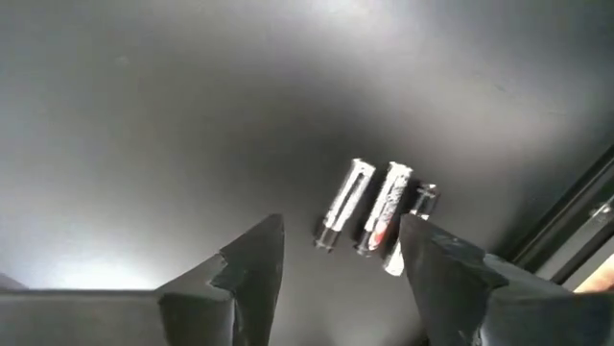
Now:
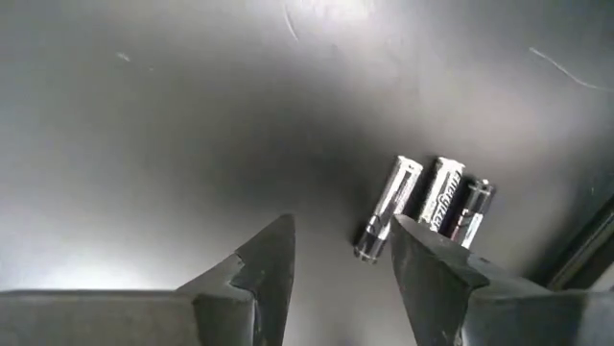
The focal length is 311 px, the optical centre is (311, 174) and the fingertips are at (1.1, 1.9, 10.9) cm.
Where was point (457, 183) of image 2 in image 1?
[404, 185]
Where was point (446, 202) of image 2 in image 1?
[393, 201]
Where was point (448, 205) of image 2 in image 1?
[395, 204]
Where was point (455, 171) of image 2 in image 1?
[403, 174]
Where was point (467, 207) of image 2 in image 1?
[414, 207]
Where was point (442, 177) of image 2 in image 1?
[392, 179]
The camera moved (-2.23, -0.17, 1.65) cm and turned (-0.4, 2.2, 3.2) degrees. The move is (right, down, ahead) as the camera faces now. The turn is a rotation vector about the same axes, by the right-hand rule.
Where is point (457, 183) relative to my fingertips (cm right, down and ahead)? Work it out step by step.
In image 1: (404, 185)
Lens distortion: small
Without the rotation = (404, 185) rotated by (0.4, -2.2, -3.2) degrees = (392, 178)
Disparity in x = 392 - 457 = -65 px
Pixels from centre = 392 - 311 = 81 px
Depth = (focal length × move right - pixels from centre × move ahead) / disparity = (311 × (-2.23) - 81 × 1.65) / (-65) = (-693.53 - 133.65) / (-65) = -827.18 / (-65) = 12.7 cm
Right of the camera = (x - centre x) × depth / focal length = (457 - 311) × 12.7 / 311 = 6.0 cm
Down from the camera = (y - centre y) × depth / focal length = (183 - 174) × 12.7 / 311 = 0.4 cm
From the fingertips = (right, down, depth) - fingertips = (6.0, 0.4, 12.7) - (1.1, 1.9, 10.9) = (4.9, -1.5, 1.8) cm
Between the fingers? no
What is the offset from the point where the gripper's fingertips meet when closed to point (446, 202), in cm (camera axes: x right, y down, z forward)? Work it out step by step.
In image 1: (393, 201)
Lens distortion: small
Without the rotation = (393, 201) rotated by (0.4, -2.2, -3.2) degrees = (382, 194)
Disparity in x = 382 - 446 = -64 px
Pixels from centre = 382 - 311 = 71 px
Depth = (focal length × move right - pixels from centre × move ahead) / disparity = (311 × (-2.23) - 71 × 1.65) / (-64) = (-693.53 - 117.15) / (-64) = -810.68 / (-64) = 12.7 cm
Right of the camera = (x - centre x) × depth / focal length = (446 - 311) × 12.7 / 311 = 5.5 cm
Down from the camera = (y - centre y) × depth / focal length = (202 - 174) × 12.7 / 311 = 1.1 cm
From the fingertips = (right, down, depth) - fingertips = (5.5, 1.1, 12.7) - (1.1, 1.9, 10.9) = (4.4, -0.8, 1.8) cm
Between the fingers? no
